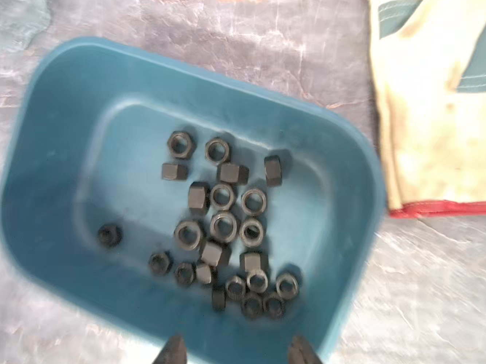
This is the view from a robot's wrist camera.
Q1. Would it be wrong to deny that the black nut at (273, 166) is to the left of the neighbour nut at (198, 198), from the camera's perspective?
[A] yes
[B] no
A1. B

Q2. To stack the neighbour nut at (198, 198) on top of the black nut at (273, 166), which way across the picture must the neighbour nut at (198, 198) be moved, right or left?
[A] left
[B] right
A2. B

